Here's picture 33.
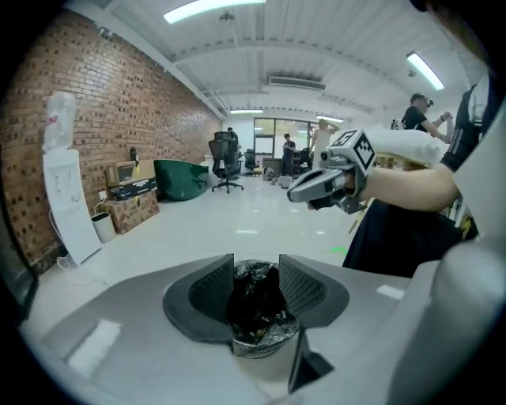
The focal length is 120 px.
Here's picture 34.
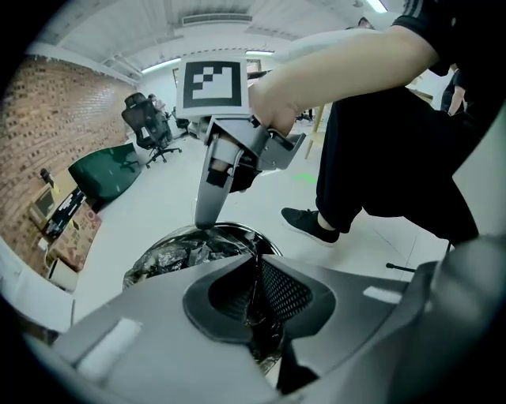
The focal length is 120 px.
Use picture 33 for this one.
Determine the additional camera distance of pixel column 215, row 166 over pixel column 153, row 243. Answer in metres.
I'd say 1.48 meters.
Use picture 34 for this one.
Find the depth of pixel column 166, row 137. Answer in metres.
I'd say 1.65 meters.
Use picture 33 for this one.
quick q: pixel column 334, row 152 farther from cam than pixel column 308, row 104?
no
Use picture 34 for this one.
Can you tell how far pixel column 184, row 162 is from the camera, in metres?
About 1.44 meters.
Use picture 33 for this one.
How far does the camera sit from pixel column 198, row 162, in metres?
Roughly 3.21 meters.
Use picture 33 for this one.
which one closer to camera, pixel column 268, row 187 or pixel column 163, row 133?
Going with pixel column 163, row 133.
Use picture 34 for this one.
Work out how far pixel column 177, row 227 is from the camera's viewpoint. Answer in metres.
That's 0.62 meters.
